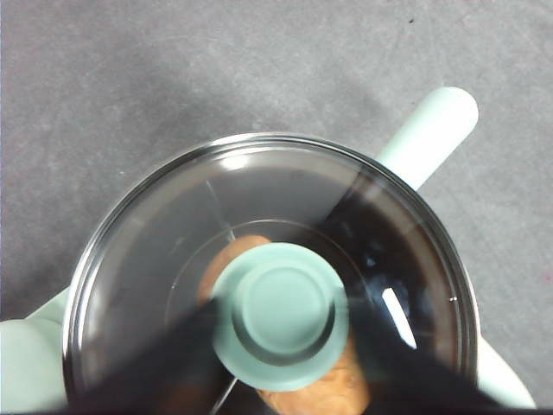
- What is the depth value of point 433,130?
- 8.2 in from the camera.
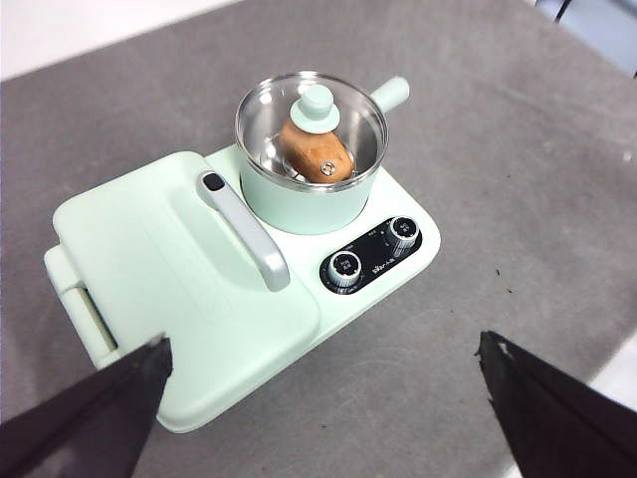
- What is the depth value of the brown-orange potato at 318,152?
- 17.9 in from the camera.
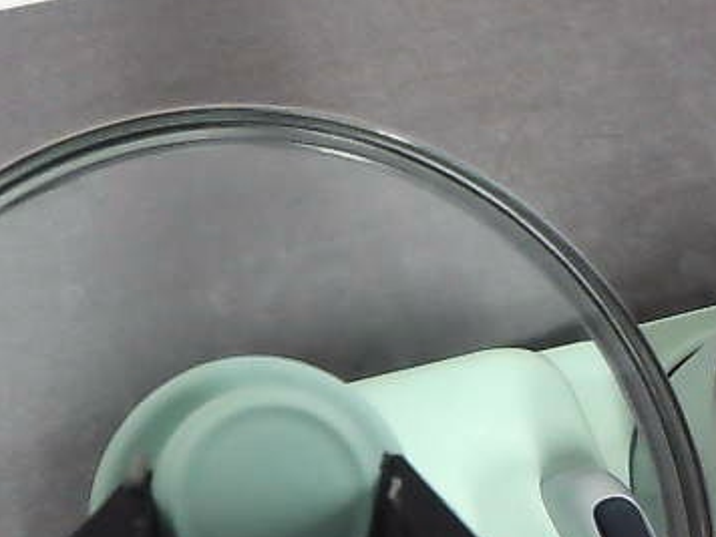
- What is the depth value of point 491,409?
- 15.3 in from the camera.
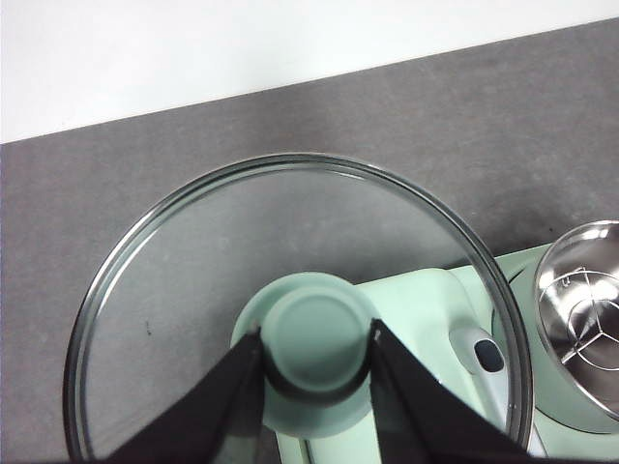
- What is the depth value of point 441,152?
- 21.7 in from the camera.
